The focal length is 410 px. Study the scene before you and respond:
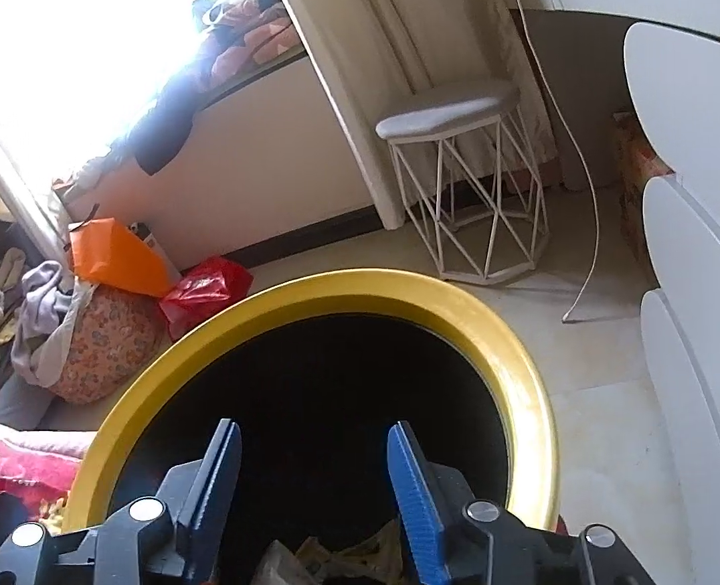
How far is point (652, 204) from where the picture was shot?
450 mm

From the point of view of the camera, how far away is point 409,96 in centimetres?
102.8

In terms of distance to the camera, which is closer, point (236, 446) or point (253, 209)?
point (236, 446)

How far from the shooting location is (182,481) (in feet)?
0.272

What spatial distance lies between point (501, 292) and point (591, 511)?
56.5 cm

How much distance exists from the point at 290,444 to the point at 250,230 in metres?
1.309

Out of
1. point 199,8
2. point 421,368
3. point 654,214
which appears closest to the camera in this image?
point 421,368

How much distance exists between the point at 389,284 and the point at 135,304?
1.433 meters

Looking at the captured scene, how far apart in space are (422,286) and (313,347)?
3.63 inches

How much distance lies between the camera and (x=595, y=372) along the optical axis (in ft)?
2.233

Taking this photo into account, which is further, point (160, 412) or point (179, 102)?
point (179, 102)

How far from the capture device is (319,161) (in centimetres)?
129.3

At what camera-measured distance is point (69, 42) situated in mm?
1257

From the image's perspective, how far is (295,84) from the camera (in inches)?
44.33

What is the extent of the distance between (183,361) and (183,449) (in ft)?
0.209

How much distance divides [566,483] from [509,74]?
3.191 ft

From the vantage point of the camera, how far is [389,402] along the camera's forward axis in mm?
275

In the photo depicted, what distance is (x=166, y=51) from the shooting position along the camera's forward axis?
4.038 ft

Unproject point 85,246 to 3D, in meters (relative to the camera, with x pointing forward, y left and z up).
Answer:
(1.233, 0.974, 0.188)

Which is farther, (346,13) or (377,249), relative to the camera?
(377,249)

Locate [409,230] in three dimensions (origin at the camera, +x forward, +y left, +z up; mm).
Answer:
(1337, -165, 204)

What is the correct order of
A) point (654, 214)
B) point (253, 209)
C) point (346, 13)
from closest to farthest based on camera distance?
point (654, 214) → point (346, 13) → point (253, 209)

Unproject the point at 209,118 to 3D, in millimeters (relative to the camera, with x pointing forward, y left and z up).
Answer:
(1219, 481, 590)
